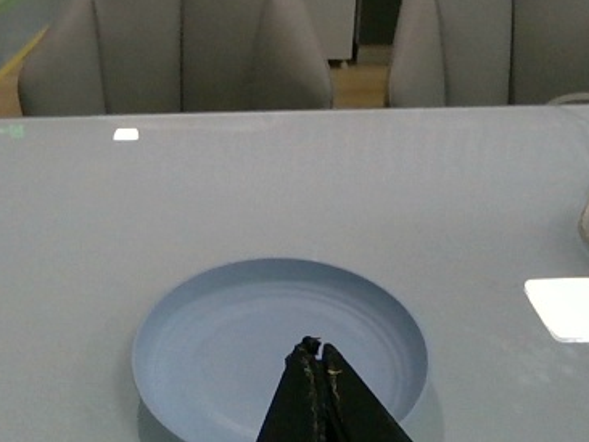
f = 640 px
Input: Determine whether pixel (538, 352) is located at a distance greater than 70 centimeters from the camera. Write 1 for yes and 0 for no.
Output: 0
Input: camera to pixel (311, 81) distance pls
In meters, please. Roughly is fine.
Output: 0.94 meters
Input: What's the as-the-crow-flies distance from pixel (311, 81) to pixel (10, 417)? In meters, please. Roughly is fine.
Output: 0.66 meters
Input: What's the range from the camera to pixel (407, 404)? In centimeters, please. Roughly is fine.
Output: 41 centimeters
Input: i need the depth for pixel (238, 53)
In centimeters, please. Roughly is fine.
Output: 99 centimeters
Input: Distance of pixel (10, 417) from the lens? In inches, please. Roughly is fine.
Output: 16 inches
